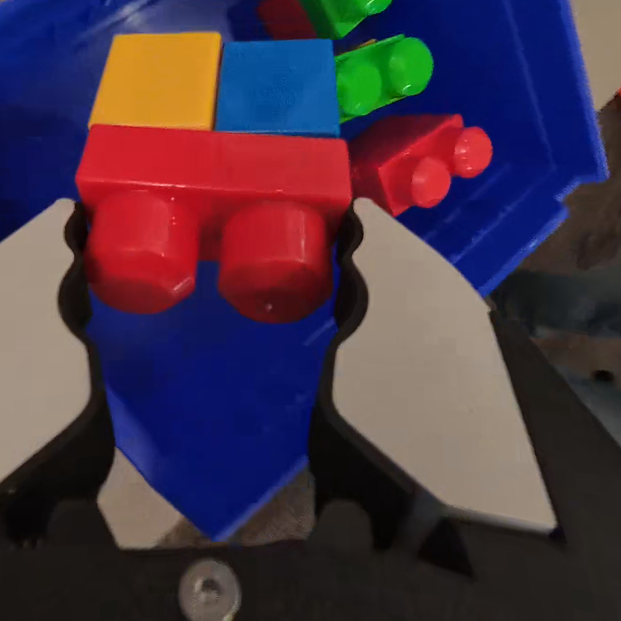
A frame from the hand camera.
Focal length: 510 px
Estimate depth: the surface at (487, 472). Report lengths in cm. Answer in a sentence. It's 7.3 cm away.
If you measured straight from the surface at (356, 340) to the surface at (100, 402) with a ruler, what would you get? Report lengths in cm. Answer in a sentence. That's roughly 4.1 cm.
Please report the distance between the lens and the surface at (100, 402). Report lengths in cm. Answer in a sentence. It's 7.1 cm away.
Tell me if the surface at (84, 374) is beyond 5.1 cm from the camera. Yes
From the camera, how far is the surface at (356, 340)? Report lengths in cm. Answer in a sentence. That's 8.7 cm.
